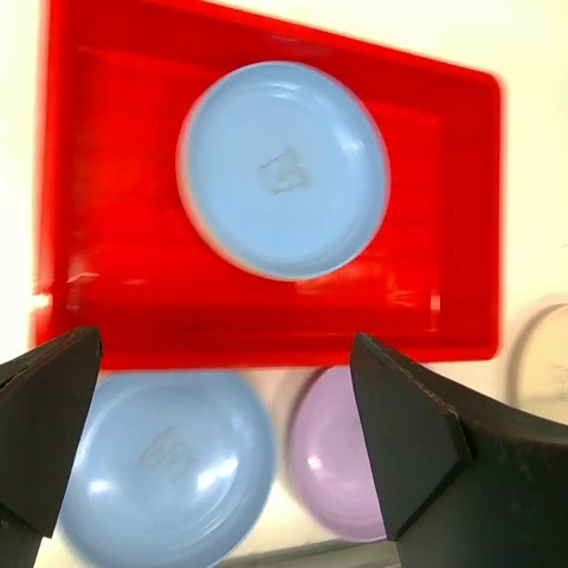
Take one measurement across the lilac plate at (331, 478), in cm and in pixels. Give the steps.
Real span ≈ 16.9 cm
Edge pixels: (312, 386), (346, 539)
Span in the image = √((346 - 312)² + (539 - 386)²) = 157 px
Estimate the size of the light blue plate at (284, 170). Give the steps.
Real span ≈ 19.7 cm
Edge pixels: (282, 62), (282, 278)
Span in the image = 278 - 62 = 216 px
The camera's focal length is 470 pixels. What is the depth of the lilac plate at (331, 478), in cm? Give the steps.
Distance from the camera = focal length · real span / span in the image = 470 · 16.9 / 157 = 50.6 cm
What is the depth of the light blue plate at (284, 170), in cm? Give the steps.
Distance from the camera = focal length · real span / span in the image = 470 · 19.7 / 216 = 42.9 cm
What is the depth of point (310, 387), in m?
0.476
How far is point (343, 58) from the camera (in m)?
0.422
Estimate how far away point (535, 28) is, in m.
0.594
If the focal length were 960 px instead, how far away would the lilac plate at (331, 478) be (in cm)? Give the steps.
Distance from the camera = focal length · real span / span in the image = 960 · 16.9 / 157 = 103.3 cm
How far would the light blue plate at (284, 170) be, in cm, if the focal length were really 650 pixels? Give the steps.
Distance from the camera = focal length · real span / span in the image = 650 · 19.7 / 216 = 59.3 cm
